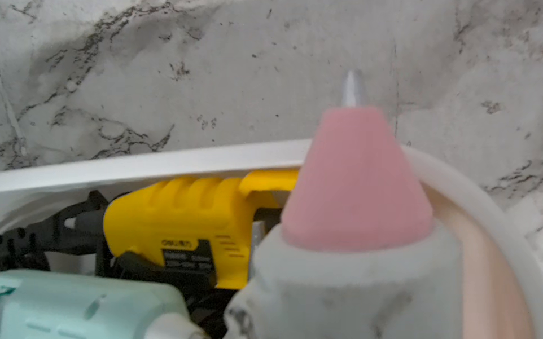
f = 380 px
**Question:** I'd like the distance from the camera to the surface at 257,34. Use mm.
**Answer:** About 169mm

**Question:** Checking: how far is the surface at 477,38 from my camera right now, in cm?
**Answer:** About 12.7cm

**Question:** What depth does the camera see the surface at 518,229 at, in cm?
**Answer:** About 12.3cm

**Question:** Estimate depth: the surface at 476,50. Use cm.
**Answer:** About 12.7cm

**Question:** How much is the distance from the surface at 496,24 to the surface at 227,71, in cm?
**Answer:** About 11.1cm

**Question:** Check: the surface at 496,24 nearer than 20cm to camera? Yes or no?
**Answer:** Yes

